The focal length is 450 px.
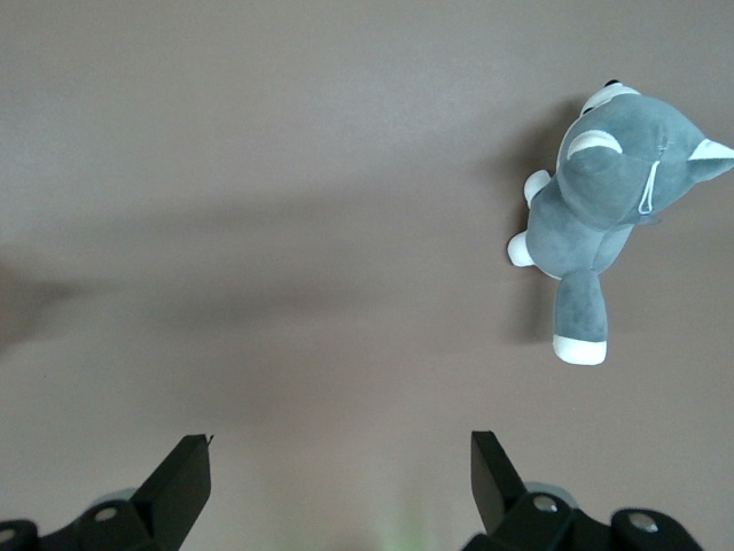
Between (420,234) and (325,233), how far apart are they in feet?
0.365

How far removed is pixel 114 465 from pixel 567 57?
0.749 metres

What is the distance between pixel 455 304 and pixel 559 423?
0.231 metres

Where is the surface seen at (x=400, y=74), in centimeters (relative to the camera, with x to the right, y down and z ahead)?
(3.3, -21.7, 47.2)

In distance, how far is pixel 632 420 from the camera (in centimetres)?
60.7

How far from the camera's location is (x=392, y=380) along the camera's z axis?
57.4 centimetres

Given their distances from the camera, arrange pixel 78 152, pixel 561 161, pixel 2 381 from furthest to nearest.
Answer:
pixel 2 381 > pixel 78 152 > pixel 561 161

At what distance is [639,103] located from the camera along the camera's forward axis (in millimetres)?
368

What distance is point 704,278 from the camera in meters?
0.553

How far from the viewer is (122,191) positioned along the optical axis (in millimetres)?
493

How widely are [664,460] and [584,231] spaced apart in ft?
1.387

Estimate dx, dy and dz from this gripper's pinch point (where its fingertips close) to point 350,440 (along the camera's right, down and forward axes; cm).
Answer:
(-1.5, 15.9, 43.2)

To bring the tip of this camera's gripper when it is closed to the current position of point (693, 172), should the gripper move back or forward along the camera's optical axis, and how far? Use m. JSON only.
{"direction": "forward", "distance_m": 0.203}

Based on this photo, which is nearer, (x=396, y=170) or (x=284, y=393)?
(x=396, y=170)

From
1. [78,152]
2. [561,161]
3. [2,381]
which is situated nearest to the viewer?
[561,161]

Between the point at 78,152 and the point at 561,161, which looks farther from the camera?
the point at 78,152

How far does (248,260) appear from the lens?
52.1 cm

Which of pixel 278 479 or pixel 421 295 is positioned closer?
pixel 421 295

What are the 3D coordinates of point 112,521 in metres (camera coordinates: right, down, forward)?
(-0.058, 0.056, 0.100)

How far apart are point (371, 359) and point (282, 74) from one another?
0.347 meters

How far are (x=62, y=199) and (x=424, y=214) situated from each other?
0.409 m

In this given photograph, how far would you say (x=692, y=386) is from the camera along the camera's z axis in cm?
59.6

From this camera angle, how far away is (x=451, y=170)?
0.502 m

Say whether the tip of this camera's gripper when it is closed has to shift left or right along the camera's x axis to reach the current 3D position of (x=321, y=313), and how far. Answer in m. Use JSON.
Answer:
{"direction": "left", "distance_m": 0.048}

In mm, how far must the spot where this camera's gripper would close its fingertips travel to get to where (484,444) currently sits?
54

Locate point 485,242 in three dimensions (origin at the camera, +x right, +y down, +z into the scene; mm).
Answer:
(138, -41, 528)

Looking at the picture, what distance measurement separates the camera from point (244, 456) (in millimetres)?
595
